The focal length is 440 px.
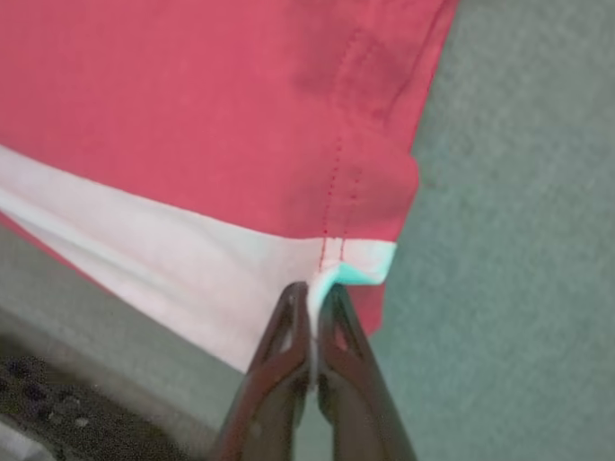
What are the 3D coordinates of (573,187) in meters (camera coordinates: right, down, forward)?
(0.086, -0.014, 0.142)

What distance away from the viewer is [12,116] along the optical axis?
0.174m

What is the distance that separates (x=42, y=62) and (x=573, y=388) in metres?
0.231

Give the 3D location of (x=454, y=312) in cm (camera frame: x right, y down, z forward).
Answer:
(5.0, 2.8, 15.2)

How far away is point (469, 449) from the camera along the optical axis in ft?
0.530

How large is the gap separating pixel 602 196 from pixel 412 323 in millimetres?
74

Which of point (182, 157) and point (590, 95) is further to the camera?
point (182, 157)

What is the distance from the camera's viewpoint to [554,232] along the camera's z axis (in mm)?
145

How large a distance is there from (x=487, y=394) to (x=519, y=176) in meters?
0.076

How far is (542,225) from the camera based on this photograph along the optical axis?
14.5 cm

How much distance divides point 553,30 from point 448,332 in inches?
4.04

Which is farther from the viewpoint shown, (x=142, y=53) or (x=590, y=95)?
(x=142, y=53)

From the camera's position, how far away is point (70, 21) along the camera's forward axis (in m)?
0.166

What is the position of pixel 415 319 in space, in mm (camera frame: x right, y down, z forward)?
(37, 31, 153)

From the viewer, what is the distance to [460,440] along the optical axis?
16.1 centimetres

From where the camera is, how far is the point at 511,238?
0.146 meters

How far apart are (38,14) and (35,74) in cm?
2.3

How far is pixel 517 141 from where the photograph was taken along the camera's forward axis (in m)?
0.140

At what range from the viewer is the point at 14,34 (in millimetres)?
168

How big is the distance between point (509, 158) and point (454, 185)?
0.75 inches
